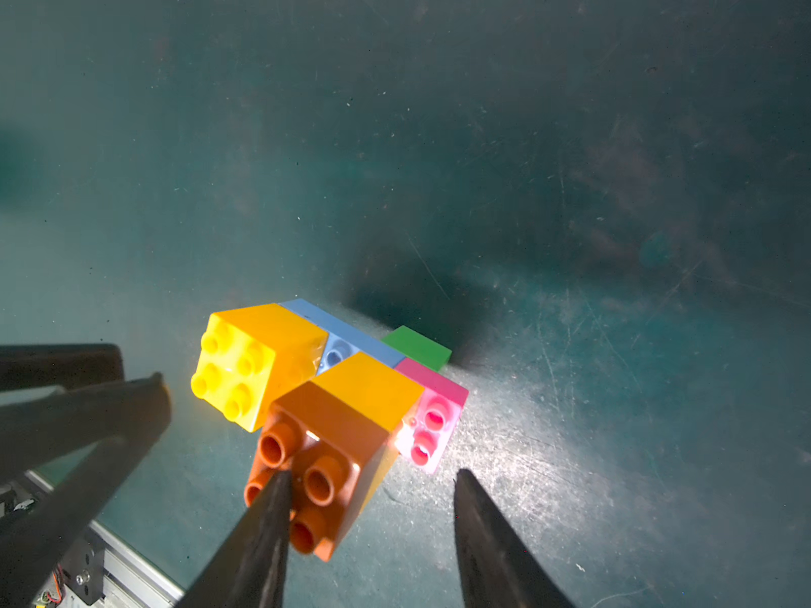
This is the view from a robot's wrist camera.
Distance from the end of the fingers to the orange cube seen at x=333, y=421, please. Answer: 2.3 cm.
